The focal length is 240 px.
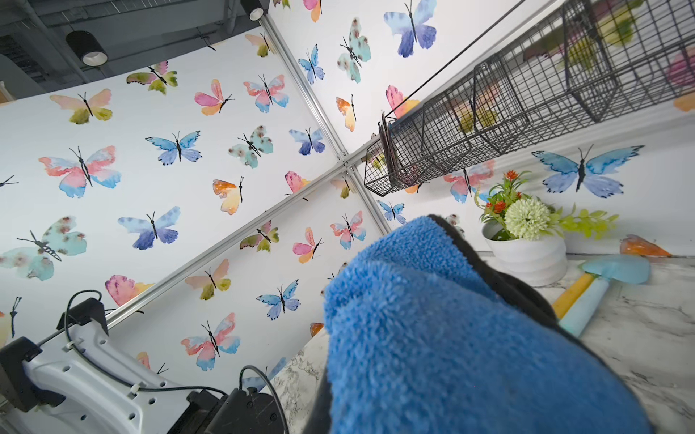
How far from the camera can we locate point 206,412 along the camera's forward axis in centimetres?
28.4

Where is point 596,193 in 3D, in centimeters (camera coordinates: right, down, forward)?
(43.8, -3.6, 43.0)

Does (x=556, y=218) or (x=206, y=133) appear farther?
(x=206, y=133)

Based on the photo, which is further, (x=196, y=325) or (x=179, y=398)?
(x=196, y=325)

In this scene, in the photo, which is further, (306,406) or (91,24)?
(91,24)

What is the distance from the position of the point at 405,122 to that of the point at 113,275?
83.0 centimetres

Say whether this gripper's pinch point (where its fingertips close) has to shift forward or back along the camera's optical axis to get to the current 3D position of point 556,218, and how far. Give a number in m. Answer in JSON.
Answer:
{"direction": "forward", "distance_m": 0.286}

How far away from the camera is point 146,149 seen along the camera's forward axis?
0.69m

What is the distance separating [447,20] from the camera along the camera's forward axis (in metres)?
0.46

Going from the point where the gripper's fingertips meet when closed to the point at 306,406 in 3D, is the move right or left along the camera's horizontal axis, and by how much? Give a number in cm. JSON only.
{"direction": "left", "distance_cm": 9.8}

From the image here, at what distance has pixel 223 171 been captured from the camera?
774 mm

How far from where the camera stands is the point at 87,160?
24.82 inches

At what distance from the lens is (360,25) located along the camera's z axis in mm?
600

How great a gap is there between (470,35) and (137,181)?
873mm

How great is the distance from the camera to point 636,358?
29.8 cm

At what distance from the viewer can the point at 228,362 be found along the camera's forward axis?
28.45 inches

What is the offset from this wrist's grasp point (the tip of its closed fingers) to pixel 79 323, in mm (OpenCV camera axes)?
(-335, 74, 206)

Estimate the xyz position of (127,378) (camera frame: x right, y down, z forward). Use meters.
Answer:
(-0.265, 0.181, 0.289)

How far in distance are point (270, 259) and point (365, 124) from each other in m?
0.52

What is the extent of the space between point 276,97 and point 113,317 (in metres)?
0.74

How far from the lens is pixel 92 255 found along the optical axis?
2.008 feet

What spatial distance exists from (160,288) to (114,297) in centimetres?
11.4

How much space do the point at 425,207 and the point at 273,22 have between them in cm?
78.3

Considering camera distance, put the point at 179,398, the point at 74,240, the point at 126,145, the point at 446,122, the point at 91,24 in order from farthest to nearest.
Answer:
1. the point at 91,24
2. the point at 126,145
3. the point at 74,240
4. the point at 446,122
5. the point at 179,398

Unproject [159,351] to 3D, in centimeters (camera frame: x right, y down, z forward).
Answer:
(-50.9, 34.1, 65.1)

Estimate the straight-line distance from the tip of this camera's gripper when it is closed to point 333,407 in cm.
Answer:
4.1

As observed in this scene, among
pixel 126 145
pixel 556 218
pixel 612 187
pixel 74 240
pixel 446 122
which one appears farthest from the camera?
pixel 126 145
